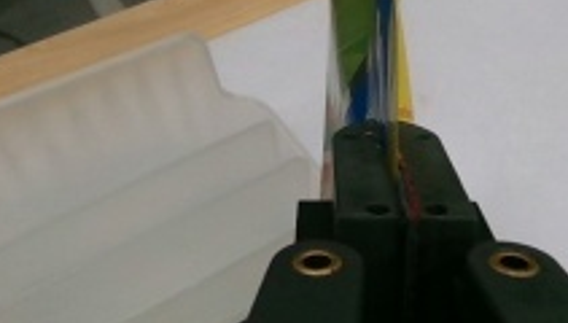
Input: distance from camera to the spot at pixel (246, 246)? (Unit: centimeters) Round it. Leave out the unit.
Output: 28
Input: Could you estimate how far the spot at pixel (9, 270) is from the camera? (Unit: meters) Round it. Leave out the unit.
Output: 0.26
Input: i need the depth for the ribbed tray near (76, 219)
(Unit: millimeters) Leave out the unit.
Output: 276
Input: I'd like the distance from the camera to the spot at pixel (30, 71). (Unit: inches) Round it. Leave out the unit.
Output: 16
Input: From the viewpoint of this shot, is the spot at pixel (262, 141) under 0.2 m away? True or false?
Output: False.
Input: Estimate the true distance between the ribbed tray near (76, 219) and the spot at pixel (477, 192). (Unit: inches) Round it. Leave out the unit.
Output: 8
